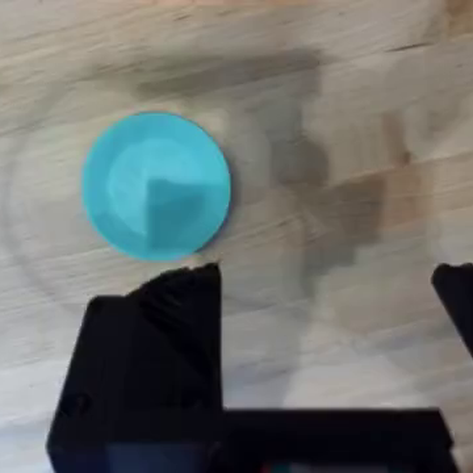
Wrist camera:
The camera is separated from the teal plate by 373 millimeters.
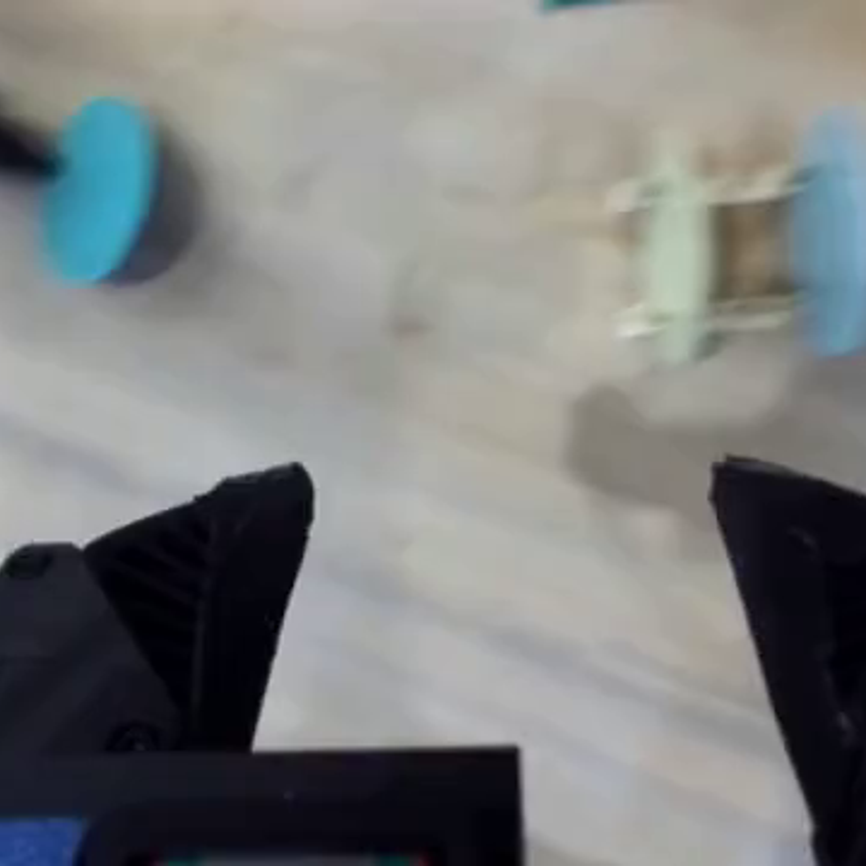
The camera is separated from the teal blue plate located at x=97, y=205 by 536 millimeters.
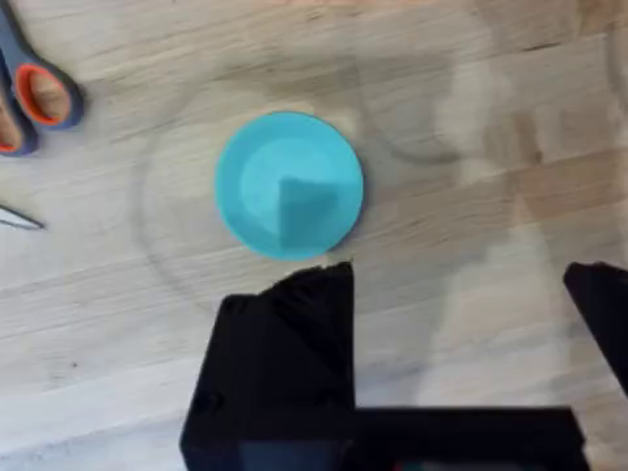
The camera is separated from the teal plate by 373 millimeters.
